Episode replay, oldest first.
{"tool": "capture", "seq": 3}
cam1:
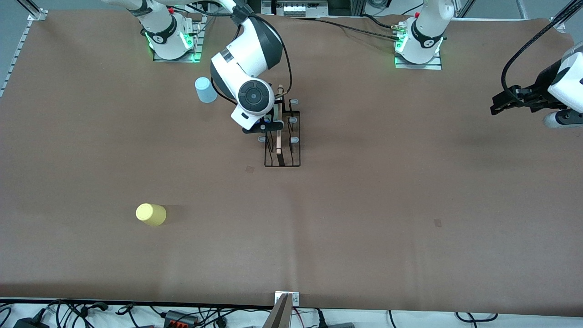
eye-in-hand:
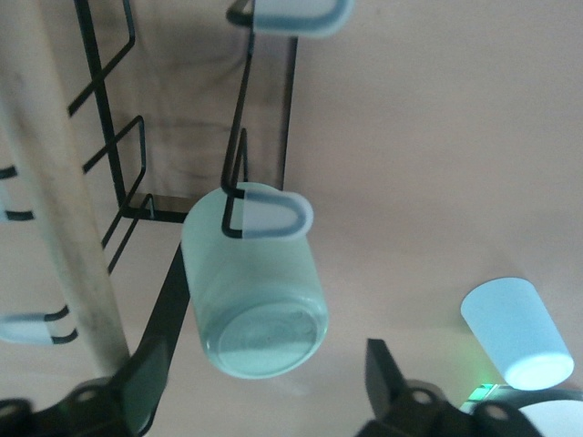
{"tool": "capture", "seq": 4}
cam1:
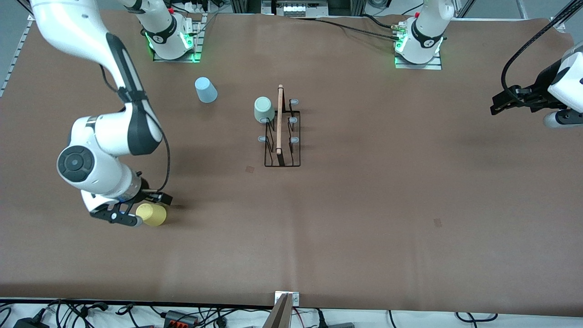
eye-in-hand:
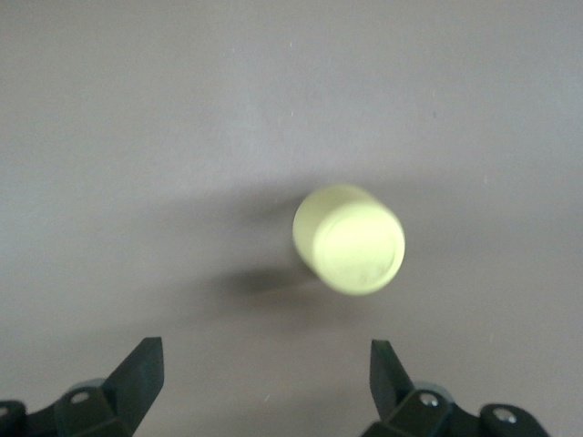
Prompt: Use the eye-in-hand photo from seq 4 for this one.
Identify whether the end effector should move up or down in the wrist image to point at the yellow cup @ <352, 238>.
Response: up

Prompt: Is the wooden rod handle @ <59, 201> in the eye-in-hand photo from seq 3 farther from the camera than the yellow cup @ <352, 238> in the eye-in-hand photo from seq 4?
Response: no

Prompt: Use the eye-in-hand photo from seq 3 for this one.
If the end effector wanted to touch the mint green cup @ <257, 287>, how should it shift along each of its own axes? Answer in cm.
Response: 0.4 cm left; 3.4 cm up; 1.5 cm back

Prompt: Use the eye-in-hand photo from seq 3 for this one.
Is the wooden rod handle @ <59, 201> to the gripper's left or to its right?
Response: left

